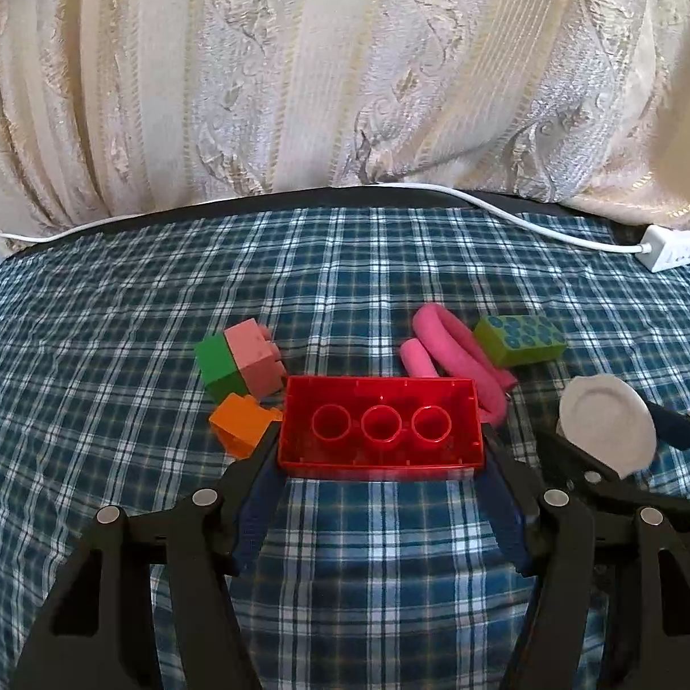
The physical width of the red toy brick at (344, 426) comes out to 3.3 cm.
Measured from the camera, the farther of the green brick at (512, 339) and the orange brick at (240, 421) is the green brick.
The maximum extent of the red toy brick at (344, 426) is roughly 6.3 cm.
